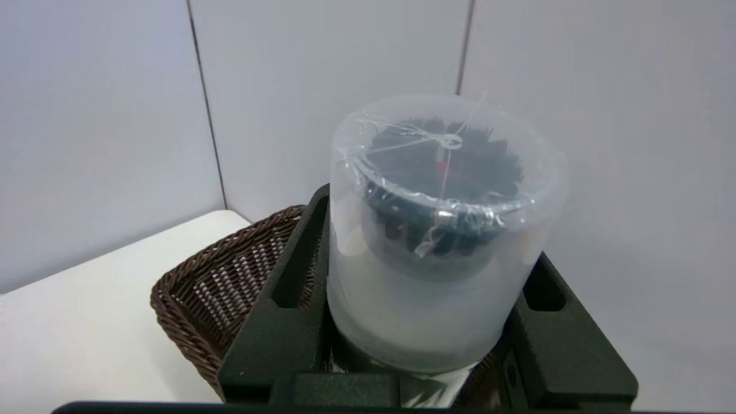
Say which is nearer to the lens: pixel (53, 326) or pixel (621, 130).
pixel (621, 130)

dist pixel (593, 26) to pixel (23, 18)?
51.1 centimeters

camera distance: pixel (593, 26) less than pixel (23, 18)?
yes

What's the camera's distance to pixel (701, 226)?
20.2 centimeters

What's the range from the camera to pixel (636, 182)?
21.4 centimeters

